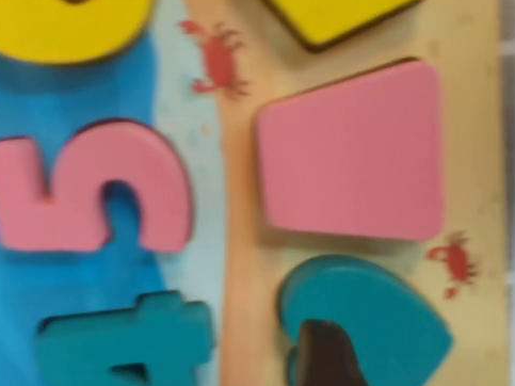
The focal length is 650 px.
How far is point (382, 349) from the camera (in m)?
0.133
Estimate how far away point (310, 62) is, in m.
0.122
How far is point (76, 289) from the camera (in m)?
0.139
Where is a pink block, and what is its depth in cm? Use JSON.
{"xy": [350, 148], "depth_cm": 12.0}
